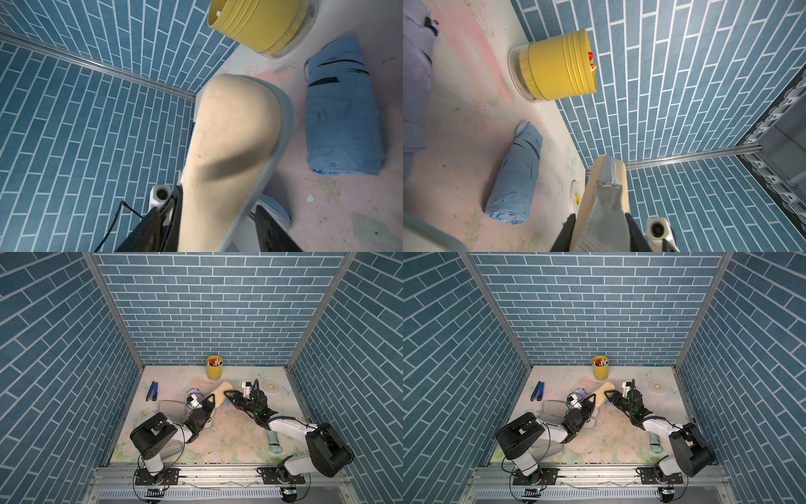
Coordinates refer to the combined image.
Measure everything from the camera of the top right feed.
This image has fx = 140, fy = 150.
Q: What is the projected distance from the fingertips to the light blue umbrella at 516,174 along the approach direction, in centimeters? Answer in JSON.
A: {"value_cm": 9.2}
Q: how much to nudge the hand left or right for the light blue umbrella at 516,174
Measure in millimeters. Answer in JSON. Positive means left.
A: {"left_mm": 118}
